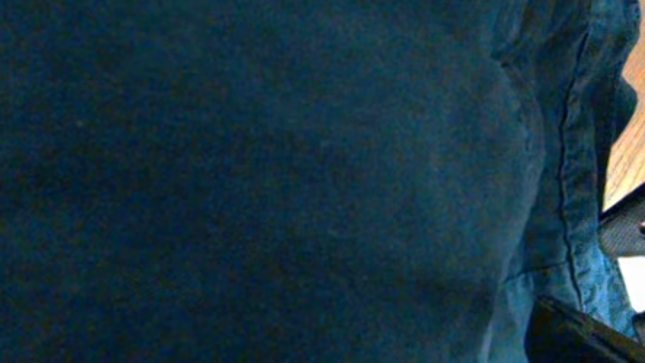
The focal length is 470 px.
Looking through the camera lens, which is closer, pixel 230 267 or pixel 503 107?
pixel 230 267

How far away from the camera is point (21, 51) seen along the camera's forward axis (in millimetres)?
77

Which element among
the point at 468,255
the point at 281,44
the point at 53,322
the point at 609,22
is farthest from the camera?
the point at 609,22

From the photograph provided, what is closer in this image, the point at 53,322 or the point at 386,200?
the point at 53,322

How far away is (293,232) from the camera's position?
0.317 feet

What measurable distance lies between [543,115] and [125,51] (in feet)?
0.43

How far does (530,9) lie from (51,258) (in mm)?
152

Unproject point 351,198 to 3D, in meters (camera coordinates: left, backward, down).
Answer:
(-0.006, -0.105, 0.004)

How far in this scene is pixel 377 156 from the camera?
11.2cm

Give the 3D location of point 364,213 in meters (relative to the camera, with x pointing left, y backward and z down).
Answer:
(-0.009, -0.107, 0.007)

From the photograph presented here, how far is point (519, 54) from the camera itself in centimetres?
15.2

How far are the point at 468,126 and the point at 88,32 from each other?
0.324ft

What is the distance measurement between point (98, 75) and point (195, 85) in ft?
0.06

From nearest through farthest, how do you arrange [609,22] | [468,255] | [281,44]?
[281,44] → [468,255] → [609,22]

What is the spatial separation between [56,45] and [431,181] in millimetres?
89

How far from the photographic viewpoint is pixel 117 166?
0.08m

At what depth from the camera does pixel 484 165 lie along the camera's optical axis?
0.14m

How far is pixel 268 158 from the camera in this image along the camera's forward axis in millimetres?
96

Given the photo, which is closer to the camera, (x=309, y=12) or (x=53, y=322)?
(x=53, y=322)

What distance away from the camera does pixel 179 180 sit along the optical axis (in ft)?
0.28

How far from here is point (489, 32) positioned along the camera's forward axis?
5.64 inches

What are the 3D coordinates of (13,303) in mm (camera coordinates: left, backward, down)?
(49, -74, 20)
